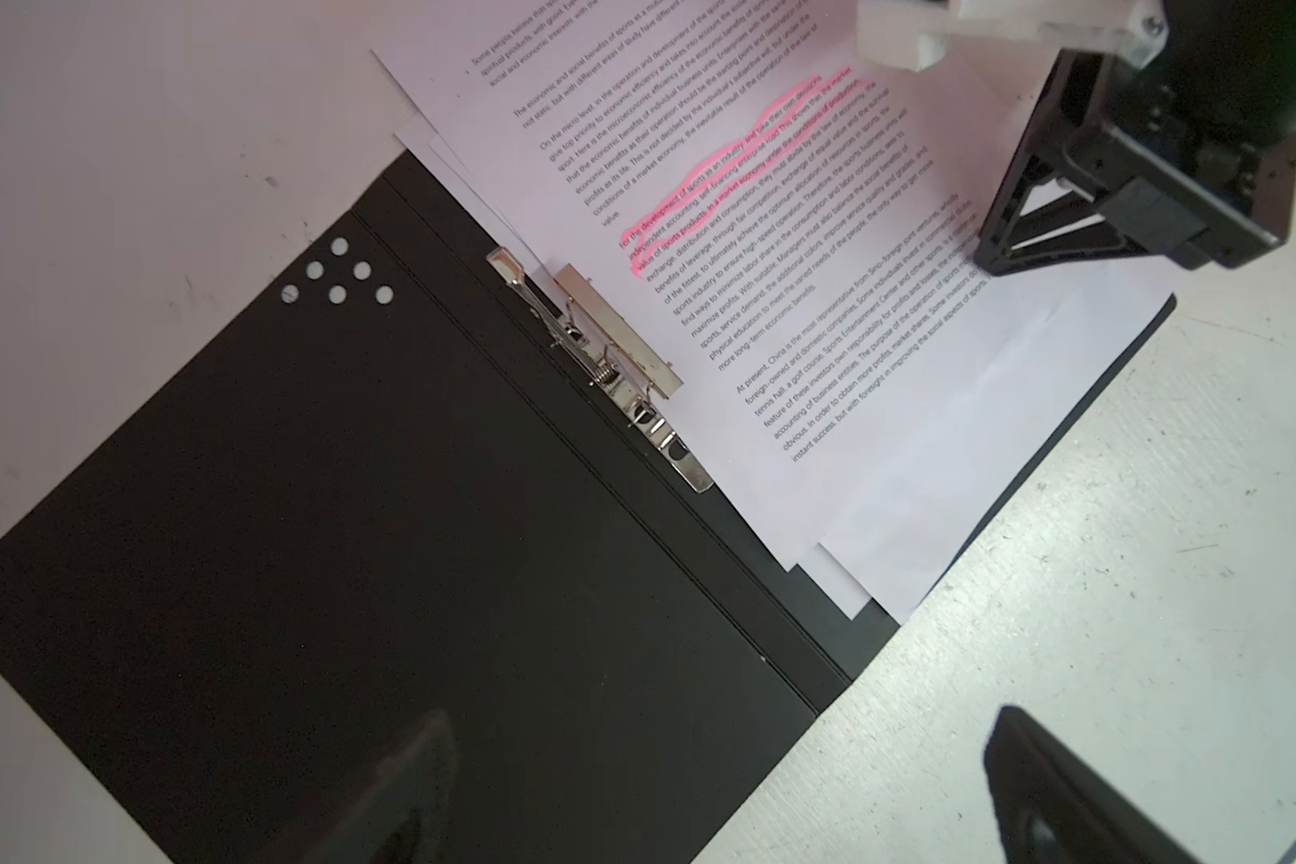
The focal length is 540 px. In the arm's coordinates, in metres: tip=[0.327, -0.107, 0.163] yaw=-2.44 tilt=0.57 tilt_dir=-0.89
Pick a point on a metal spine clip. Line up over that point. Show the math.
Metal spine clip: at (628, 372)
Spot straight below the gripper: (696, 599)
Gap right in the picture: about -0.031 m
Gap up in the picture: about 0.095 m
Picture right, in the arm's axes = (cos(yaw), sin(yaw)) = (cos(-2.44), sin(-2.44)) = (-0.764, -0.645)
Picture up, in the arm's axes = (-sin(yaw), cos(yaw)) = (0.645, -0.764)
Move = gap right * picture right + gap up * picture up = -0.031 * (-0.764, -0.645) + 0.095 * (0.645, -0.764) = (0.085, -0.053) m
Goal = tip + move = (0.327, -0.107) + (0.085, -0.053) = (0.412, -0.160) m
Distance to move = sqrt(0.085^2 + (-0.053)^2) = 0.100 m
Already lined up (within 0.02 m)? 0.100 >= 0.02, so no
